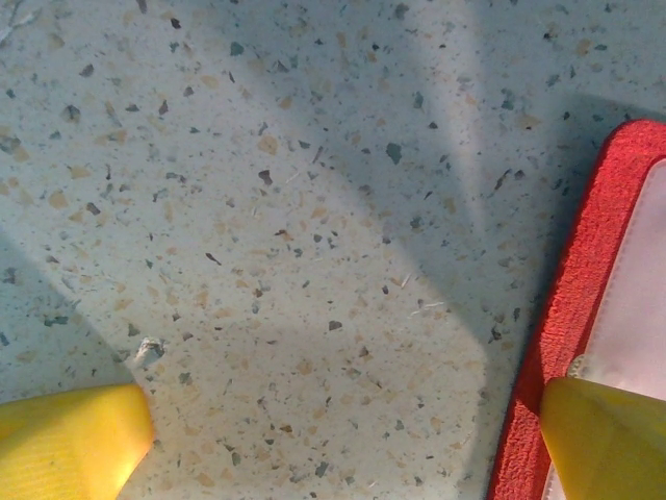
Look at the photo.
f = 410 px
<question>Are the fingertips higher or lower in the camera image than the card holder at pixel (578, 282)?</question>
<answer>Lower.</answer>
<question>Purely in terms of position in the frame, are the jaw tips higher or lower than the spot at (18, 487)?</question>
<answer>Higher.</answer>
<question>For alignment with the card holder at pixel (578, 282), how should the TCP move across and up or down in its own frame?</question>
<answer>Right by 2.1 in / up by 1.0 in.</answer>
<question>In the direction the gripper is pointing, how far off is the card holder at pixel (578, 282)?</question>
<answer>Approximately 0.4 in.</answer>
